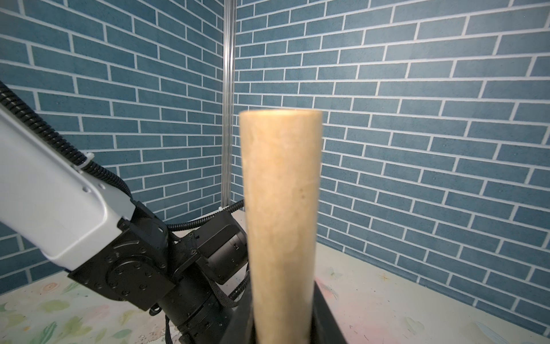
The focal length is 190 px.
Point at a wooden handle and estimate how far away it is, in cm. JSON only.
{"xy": [281, 135], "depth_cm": 4.9}
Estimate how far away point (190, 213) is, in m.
0.802
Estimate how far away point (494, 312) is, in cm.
48.9
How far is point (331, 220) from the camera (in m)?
0.683
